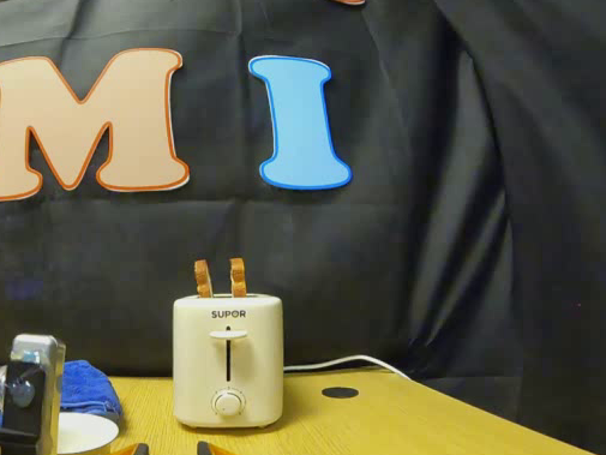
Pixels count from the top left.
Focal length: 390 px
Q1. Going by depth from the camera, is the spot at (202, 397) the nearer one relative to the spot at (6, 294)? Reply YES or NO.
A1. YES.

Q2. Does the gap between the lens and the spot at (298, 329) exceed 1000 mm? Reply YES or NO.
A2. NO.

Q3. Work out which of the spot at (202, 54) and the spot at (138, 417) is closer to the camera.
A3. The spot at (138, 417).

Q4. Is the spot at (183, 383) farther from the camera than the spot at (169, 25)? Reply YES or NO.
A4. NO.

